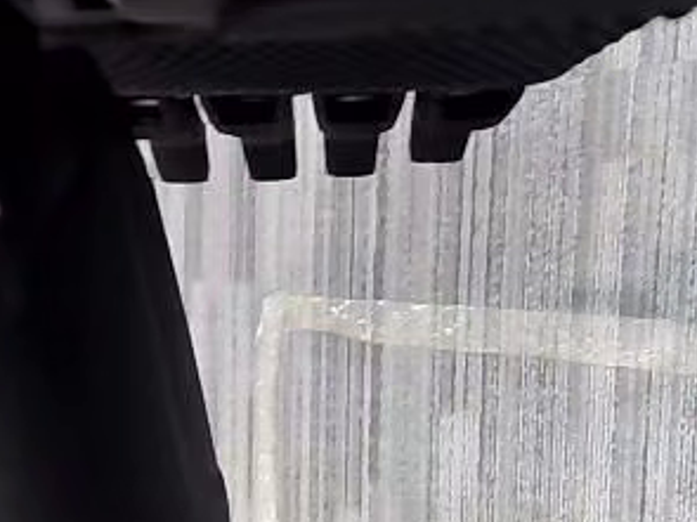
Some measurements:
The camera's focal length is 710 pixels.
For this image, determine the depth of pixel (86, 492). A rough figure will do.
roughly 6 cm
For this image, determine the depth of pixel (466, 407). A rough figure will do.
roughly 66 cm
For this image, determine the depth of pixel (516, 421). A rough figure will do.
roughly 64 cm
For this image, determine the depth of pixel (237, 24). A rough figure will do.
roughly 7 cm
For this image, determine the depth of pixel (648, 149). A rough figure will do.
roughly 60 cm
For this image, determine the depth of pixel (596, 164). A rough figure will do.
roughly 62 cm
